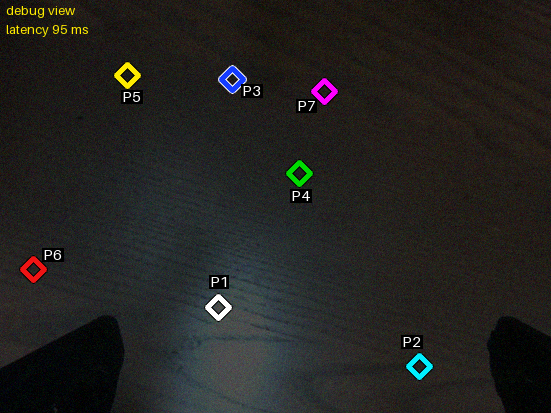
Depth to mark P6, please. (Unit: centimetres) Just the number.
26.8
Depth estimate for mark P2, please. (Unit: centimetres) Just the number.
30.4
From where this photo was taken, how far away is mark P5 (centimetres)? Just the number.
23.2
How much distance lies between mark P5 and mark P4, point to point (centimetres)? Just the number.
12.2
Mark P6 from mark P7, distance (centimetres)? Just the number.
23.1
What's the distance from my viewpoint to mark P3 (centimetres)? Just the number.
23.3
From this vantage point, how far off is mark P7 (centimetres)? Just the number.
23.6
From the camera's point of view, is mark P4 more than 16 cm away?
Yes
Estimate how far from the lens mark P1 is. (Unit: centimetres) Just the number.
28.1
